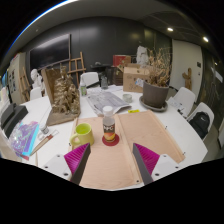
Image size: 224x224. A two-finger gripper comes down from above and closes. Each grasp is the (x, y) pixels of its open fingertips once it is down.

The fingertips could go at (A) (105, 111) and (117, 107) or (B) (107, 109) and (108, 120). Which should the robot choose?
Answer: B

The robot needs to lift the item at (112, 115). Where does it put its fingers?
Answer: [[101, 115], [115, 115]]

